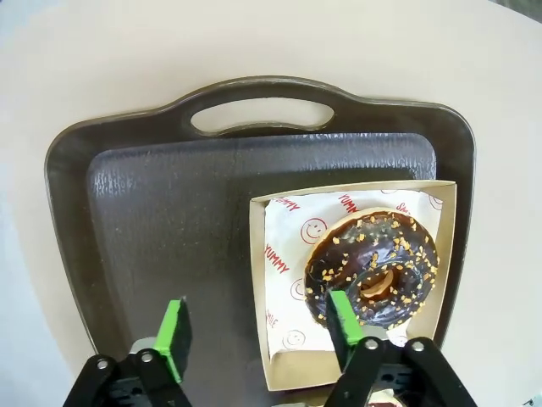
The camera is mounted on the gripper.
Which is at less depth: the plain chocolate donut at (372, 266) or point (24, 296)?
The plain chocolate donut at (372, 266).

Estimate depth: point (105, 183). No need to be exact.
Approximately 7 inches.

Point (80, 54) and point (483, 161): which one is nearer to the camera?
Point (80, 54).

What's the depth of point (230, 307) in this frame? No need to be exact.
Approximately 9 inches.

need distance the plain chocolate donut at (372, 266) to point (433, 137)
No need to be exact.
Approximately 4 inches.

